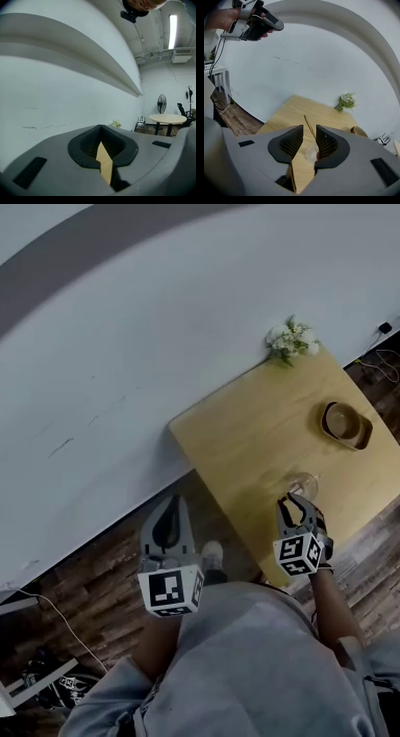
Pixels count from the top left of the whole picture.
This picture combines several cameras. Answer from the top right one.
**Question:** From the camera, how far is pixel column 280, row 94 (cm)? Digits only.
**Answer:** 54.5

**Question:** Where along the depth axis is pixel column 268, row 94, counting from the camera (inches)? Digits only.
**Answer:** 22.7

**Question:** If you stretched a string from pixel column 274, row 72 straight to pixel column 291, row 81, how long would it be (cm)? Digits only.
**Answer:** 18.3

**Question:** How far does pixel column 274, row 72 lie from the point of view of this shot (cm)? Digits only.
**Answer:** 47.2

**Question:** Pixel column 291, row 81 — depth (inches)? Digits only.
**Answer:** 18.8

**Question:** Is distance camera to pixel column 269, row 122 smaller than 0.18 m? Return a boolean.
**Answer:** False

